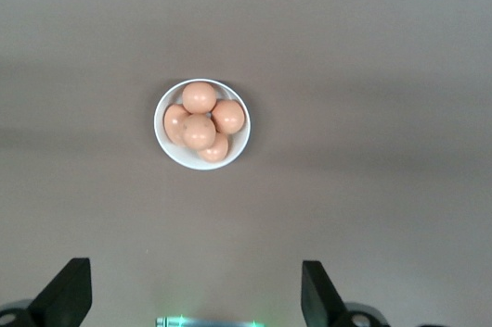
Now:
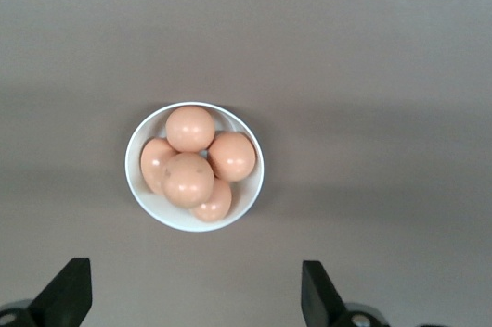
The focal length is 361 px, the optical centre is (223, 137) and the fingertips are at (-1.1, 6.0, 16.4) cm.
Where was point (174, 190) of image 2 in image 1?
[189, 138]
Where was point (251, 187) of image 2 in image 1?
[241, 138]
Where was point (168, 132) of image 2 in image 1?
[183, 100]
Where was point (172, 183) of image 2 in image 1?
[187, 134]
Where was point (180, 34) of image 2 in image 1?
[192, 29]
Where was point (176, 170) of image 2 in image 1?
[190, 125]
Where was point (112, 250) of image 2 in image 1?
[141, 186]
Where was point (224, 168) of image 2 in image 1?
[222, 124]
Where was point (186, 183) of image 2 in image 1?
[197, 133]
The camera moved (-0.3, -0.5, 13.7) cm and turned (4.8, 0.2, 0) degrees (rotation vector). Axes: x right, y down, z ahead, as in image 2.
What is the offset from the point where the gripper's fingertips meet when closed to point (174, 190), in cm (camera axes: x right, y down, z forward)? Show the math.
Match in image 1: (189, 138)
Lens distortion: small
Without the rotation = (189, 138) rotated by (-4.8, -0.2, 0) degrees = (188, 168)
Shift in y = 168 - 190 = -22 px
Pixels from centre = 168 - 137 = 31 px
Depth = (focal length × move down - pixels from centre × move ahead) / shift = (361 × (-0.5) - 31 × 13.7) / (-22) = (-180.5 - 424.7) / (-22) = -605.2 / (-22) = 27.5 cm
Right of the camera = (x - centre x) × depth / focal length = (174 - 223) × 27.5 / 361 = -3.7 cm
Down from the camera = (y - centre y) × depth / focal length = (190 - 137) × 27.5 / 361 = 4.0 cm
From the fingertips = (right, down, depth) - fingertips = (-3.7, 4.0, 27.5) - (-1.1, 6.0, 16.4) = (-2.6, -2.0, 11.1) cm
Would the fingertips close on that exact spot? no
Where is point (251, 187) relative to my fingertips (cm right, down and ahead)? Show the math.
Match in image 1: (241, 138)
Lens distortion: small
Without the rotation = (241, 138) rotated by (-4.8, -0.2, 0) degrees = (240, 168)
Shift in y = 168 - 187 = -19 px
Pixels from centre = 168 - 137 = 31 px
Depth = (focal length × move down - pixels from centre × move ahead) / shift = (361 × (-0.5) - 31 × 13.7) / (-19) = (-180.5 - 424.7) / (-19) = -605.2 / (-19) = 31.9 cm
Right of the camera = (x - centre x) × depth / focal length = (251 - 223) × 31.9 / 361 = 2.5 cm
Down from the camera = (y - centre y) × depth / focal length = (187 - 137) × 31.9 / 361 = 4.4 cm
From the fingertips = (right, down, depth) - fingertips = (2.5, 4.4, 31.9) - (-1.1, 6.0, 16.4) = (3.6, -1.6, 15.5) cm
Would the fingertips close on that exact spot? no
